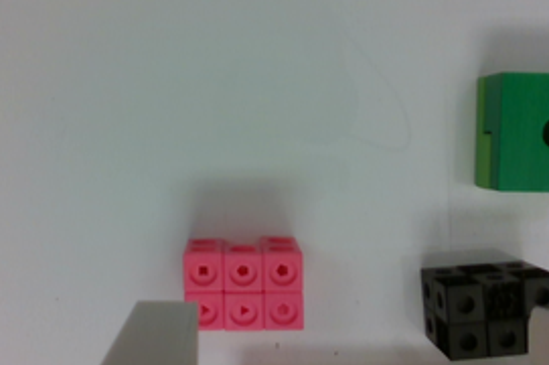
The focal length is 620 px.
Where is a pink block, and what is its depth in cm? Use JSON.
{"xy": [203, 254], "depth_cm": 30.8}
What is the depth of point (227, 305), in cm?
30.8
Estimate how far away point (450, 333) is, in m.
0.308
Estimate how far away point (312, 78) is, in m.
0.336
